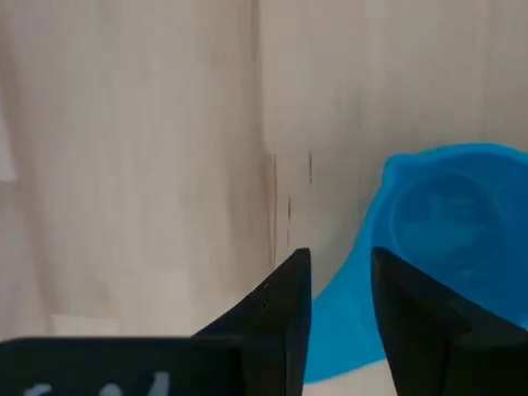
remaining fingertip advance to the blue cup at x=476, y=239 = 3.9 cm.
